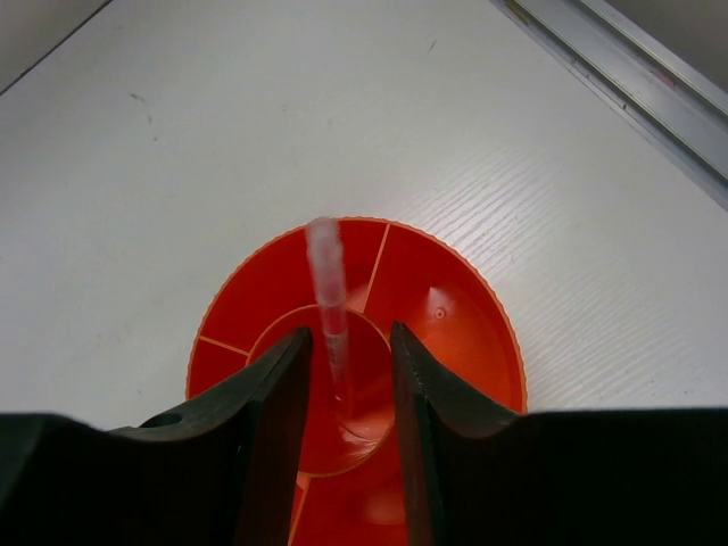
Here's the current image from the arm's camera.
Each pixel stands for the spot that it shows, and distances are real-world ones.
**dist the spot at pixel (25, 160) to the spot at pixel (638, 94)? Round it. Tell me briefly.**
Around 50 centimeters, point to point.

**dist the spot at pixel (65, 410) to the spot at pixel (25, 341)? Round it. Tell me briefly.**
Around 7 centimeters, point to point.

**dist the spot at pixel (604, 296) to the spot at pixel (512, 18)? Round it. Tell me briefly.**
Around 20 centimeters, point to point.

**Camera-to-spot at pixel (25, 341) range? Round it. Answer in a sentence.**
It's 36 centimeters away.

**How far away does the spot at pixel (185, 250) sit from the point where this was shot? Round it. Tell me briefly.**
About 34 centimeters.

